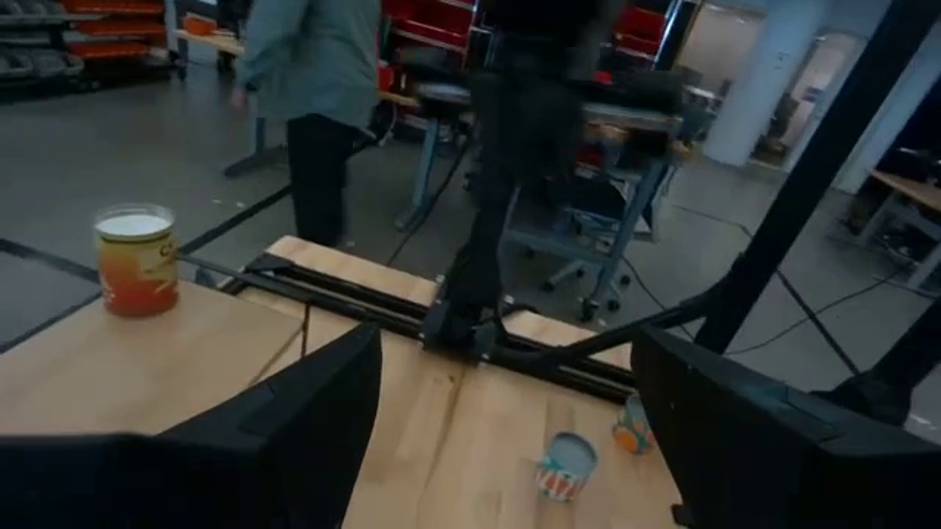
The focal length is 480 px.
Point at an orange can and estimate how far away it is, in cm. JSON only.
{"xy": [133, 225], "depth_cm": 45.3}
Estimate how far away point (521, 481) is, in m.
0.610
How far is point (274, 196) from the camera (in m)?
3.005
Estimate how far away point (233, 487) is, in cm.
5.0
